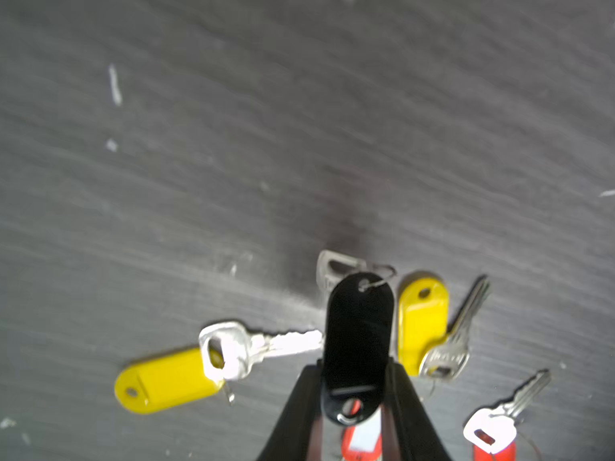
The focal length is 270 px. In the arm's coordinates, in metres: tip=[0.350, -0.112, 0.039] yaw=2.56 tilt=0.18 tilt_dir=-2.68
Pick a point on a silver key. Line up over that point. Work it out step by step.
Silver key: at (245, 349)
Where the gripper would land: (345, 382)
Error right in the picture ≈ -0.041 m
Error up in the picture ≈ -0.004 m
Picture right, in the arm's axes = (cos(yaw), sin(yaw)) = (cos(2.56), sin(2.56)) = (-0.836, 0.549)
Picture up, in the arm's axes = (-sin(yaw), cos(yaw)) = (-0.549, -0.836)
Move = error right * picture right + error up * picture up = -0.041 * (-0.836, 0.549) + (-0.004) * (-0.549, -0.836) = (0.036, -0.019) m
Goal = tip + move = (0.350, -0.112) + (0.036, -0.019) = (0.386, -0.131) m
Distance to move = sqrt(0.036^2 + (-0.019)^2) = 0.041 m
Lined up before the move (within 0.02 m)? 0.041 >= 0.02, so no
